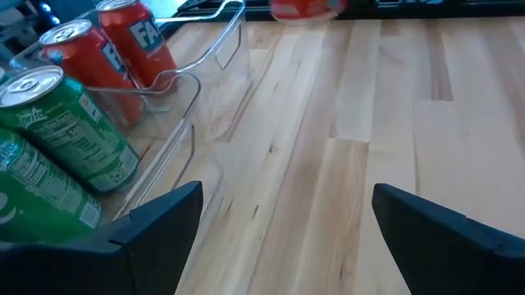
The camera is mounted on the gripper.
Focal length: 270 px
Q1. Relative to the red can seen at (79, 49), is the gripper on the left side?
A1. Nope

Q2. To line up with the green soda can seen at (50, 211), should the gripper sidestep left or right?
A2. left

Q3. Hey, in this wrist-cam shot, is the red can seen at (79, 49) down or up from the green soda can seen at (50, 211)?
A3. up

